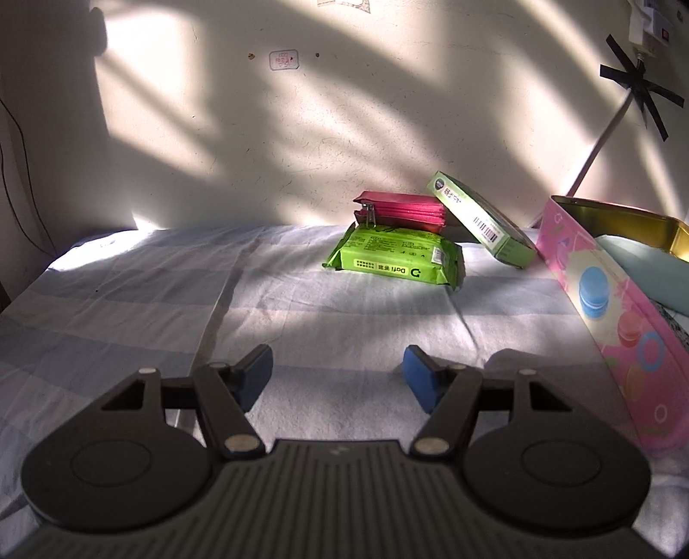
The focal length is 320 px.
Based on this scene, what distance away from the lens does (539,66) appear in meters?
0.268

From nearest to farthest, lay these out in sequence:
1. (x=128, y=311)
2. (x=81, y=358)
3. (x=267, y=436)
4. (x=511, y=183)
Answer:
1. (x=267, y=436)
2. (x=81, y=358)
3. (x=128, y=311)
4. (x=511, y=183)

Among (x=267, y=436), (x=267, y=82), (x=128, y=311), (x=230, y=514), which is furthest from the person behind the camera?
(x=267, y=82)

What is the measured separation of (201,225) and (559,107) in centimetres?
52.2

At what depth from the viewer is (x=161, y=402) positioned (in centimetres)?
7.4

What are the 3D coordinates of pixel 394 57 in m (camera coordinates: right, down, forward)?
(0.064, -0.242, 0.293)

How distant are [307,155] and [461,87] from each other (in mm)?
204

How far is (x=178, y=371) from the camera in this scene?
21.4 cm

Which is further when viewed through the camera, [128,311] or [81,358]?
[128,311]

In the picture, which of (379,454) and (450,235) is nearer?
(379,454)

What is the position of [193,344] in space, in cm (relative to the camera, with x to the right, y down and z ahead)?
(-11.6, 5.6, 23.9)

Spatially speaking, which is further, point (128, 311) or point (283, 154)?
point (283, 154)

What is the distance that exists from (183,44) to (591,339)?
0.538 meters

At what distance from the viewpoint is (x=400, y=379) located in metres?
0.206

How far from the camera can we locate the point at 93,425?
2.07 inches

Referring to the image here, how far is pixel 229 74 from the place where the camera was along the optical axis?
0.312 m

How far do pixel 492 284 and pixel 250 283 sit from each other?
0.237 metres

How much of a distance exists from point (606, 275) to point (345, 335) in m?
0.228

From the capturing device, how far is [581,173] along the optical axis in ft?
1.112

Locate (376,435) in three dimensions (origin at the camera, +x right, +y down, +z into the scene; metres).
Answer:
(0.024, 0.094, 0.173)

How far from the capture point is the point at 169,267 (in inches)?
13.40

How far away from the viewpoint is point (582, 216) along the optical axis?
321 mm

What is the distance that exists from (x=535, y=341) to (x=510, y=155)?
248 millimetres
